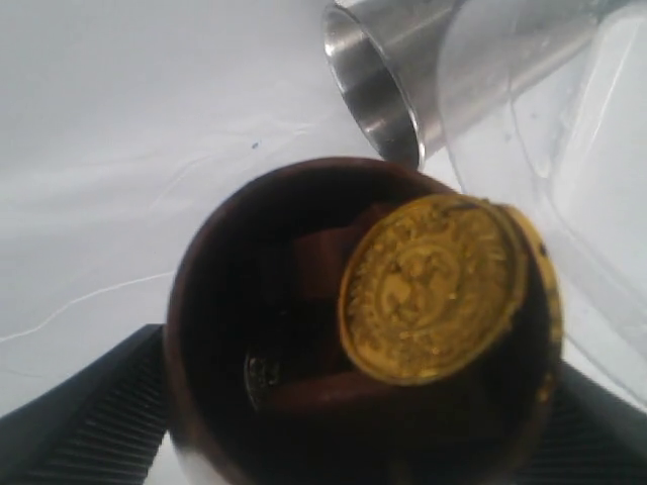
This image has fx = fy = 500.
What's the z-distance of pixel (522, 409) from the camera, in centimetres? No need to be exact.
Approx. 9 cm

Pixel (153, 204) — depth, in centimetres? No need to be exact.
Approx. 58 cm

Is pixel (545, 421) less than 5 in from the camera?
Yes

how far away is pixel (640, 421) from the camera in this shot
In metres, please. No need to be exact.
Approx. 0.08 m

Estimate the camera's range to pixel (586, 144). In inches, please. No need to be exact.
Approx. 13 in

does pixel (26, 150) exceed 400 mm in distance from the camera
Yes

